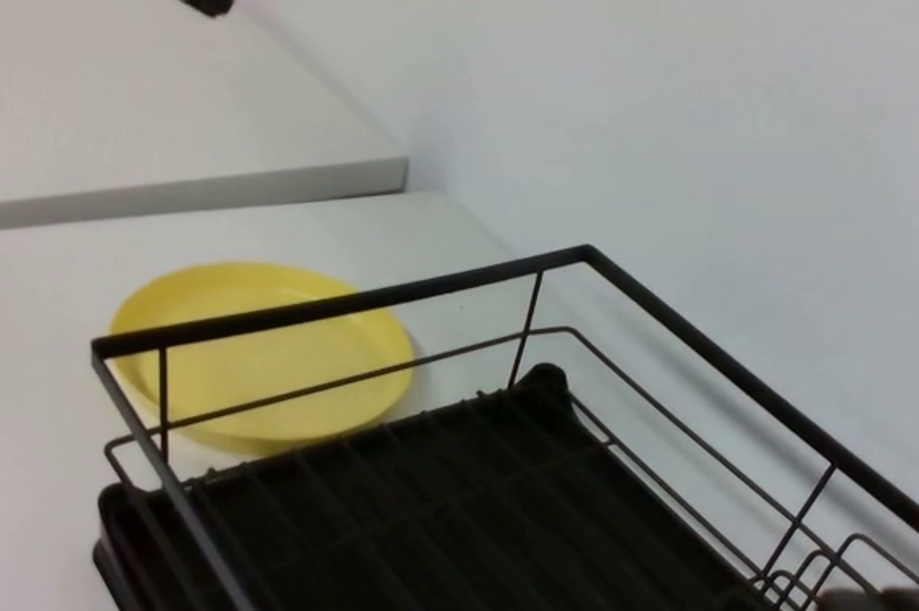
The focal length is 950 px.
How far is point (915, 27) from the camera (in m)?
0.483
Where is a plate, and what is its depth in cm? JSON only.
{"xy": [224, 372], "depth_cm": 55.8}
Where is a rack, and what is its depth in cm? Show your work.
Location: (469, 578)
Endpoints: (101, 504), (915, 501)
Apparent size = sqrt((915 - 101)^2 + (504 - 501)^2) = 814 px
Physical size: about 38.6 cm
Depth = focal length * physical size / apparent size = 950 * 38.6 / 814 = 45.0 cm
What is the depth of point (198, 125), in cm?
75.3
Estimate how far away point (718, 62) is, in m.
0.583
